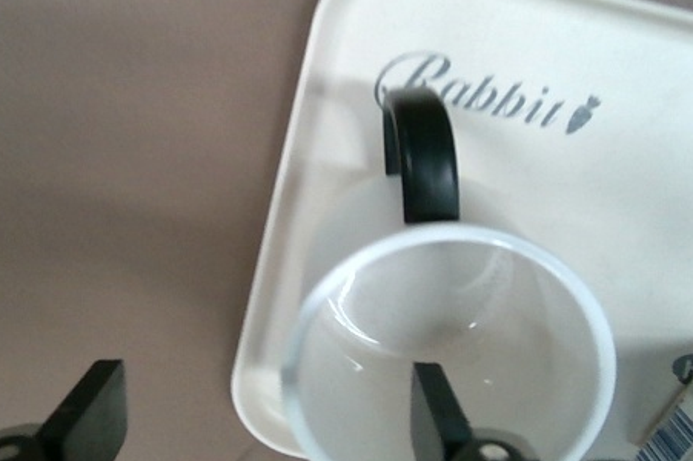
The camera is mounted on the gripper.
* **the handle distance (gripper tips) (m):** 0.081
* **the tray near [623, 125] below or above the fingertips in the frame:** above
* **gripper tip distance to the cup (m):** 0.105
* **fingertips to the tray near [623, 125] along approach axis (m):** 0.075
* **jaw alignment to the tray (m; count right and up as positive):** [0.135, 0.077]
